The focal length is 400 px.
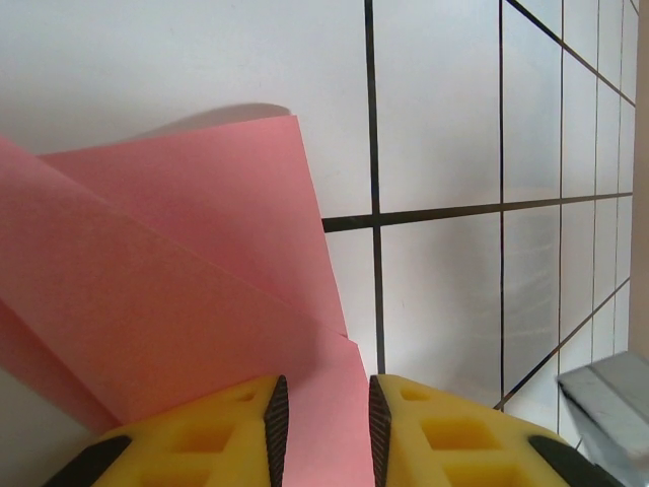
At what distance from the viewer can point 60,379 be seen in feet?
0.22

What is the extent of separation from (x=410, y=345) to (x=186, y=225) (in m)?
0.09

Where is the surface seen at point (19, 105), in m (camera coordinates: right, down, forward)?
(-0.047, -0.022, 0.061)

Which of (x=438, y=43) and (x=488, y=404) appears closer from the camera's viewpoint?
(x=438, y=43)

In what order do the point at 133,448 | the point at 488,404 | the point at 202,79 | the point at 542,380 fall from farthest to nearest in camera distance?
the point at 542,380, the point at 488,404, the point at 202,79, the point at 133,448

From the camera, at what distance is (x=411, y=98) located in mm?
136

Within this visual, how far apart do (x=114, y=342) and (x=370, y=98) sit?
0.10 metres

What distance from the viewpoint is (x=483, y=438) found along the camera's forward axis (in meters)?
0.07

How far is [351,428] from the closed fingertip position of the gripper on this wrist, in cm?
2.9

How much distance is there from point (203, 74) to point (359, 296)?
0.07 meters

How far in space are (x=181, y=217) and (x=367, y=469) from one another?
0.308 ft

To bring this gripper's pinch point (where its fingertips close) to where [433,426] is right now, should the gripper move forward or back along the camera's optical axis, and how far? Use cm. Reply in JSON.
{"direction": "back", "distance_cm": 2.3}

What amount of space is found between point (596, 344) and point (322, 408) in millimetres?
360

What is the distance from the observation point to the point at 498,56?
185 millimetres

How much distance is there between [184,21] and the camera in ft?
0.26

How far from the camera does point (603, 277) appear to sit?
373 millimetres

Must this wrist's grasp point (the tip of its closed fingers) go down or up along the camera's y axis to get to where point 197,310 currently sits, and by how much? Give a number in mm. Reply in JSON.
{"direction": "up", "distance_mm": 21}

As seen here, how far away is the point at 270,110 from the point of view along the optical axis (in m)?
0.10

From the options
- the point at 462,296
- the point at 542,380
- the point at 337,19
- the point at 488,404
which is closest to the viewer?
the point at 337,19

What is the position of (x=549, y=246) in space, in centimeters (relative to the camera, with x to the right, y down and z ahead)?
(14.2, 0.0, 25.0)

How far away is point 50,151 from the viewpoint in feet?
0.21

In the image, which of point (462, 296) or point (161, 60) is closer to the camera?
point (161, 60)

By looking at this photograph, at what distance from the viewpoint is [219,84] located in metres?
0.09

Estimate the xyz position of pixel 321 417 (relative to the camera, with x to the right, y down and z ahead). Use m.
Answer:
(0.000, 0.046, 0.106)

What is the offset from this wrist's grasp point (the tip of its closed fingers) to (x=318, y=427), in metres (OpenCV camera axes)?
(-0.002, 0.014, 0.012)

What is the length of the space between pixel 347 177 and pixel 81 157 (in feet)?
0.22

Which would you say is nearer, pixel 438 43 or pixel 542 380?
pixel 438 43
